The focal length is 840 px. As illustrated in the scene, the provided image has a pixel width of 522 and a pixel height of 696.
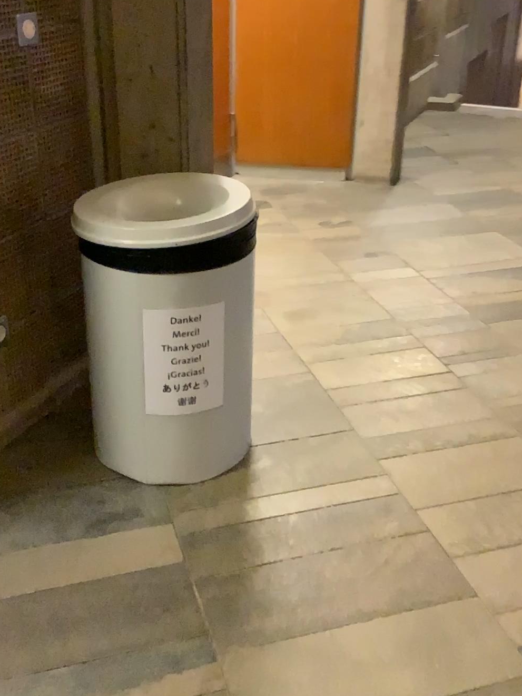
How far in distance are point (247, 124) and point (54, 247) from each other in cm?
254

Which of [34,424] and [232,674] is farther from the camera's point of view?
[34,424]

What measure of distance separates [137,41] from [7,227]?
2.00 feet

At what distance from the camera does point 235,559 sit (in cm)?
199

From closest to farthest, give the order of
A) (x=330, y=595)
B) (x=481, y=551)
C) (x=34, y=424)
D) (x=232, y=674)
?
(x=232, y=674) → (x=330, y=595) → (x=481, y=551) → (x=34, y=424)

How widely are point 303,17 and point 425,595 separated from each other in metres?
3.43

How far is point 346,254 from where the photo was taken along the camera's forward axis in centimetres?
373

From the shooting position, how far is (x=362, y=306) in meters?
3.25

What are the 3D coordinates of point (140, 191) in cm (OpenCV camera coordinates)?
(-32, -41, 221)

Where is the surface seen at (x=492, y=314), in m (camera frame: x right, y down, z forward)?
(0.88, -0.13, 3.19)

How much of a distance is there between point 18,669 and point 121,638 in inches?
8.2

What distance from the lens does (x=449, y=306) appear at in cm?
325

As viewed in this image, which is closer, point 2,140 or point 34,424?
point 2,140

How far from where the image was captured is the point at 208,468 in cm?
223

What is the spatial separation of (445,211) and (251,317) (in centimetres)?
164

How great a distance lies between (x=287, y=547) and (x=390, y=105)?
3104 mm

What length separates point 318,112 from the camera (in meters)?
4.64

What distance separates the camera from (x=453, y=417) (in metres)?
2.55

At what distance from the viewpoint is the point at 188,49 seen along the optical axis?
7.56 feet

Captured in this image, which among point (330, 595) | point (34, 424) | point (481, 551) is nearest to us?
point (330, 595)

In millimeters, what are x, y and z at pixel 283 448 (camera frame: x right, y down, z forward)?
(63, 283, 2390)

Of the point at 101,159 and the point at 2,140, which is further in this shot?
the point at 101,159

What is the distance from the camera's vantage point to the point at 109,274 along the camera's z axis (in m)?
1.98
